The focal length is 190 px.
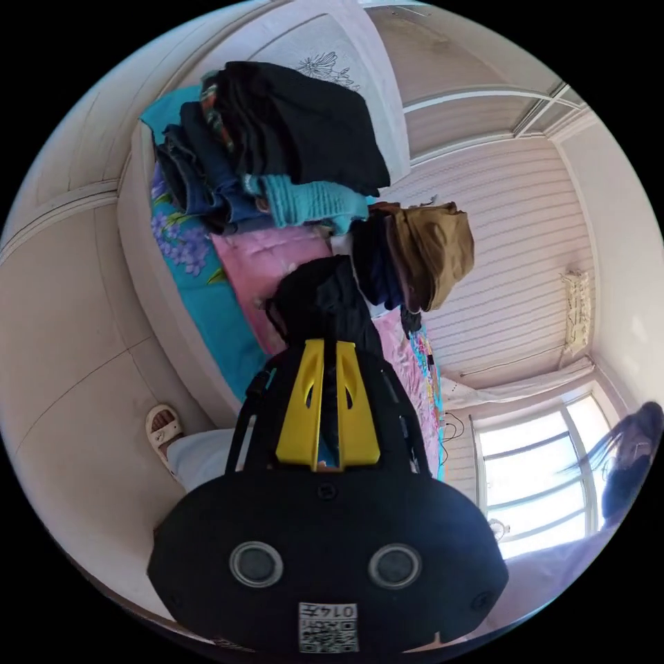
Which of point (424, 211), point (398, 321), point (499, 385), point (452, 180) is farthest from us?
point (499, 385)

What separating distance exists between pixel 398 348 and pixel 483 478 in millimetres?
1993

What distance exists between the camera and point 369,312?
1.642 ft

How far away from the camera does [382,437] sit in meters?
0.067

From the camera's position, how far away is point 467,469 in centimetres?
144.1

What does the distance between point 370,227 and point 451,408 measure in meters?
2.518

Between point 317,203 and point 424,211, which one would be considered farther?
point 424,211

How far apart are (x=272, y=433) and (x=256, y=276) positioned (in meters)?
0.251

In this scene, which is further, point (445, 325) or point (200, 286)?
point (445, 325)

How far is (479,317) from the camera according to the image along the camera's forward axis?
1805 mm

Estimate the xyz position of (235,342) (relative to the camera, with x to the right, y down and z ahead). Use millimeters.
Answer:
(-141, 6, 260)

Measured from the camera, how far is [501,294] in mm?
1574

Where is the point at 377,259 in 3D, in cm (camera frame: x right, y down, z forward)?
(10.2, -18.1, 41.8)

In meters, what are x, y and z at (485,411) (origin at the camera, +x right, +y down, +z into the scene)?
(1.889, 0.899, 1.876)

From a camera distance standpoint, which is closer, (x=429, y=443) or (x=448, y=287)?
(x=448, y=287)

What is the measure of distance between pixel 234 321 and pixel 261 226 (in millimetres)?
157

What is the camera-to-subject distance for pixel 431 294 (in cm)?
38.9

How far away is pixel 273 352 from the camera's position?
0.279 metres

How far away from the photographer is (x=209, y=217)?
0.689 feet

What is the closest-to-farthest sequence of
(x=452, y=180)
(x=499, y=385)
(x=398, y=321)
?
(x=398, y=321)
(x=452, y=180)
(x=499, y=385)

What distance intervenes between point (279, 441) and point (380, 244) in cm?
44.1

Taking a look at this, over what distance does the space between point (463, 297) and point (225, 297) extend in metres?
2.220

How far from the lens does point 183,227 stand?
21.1cm
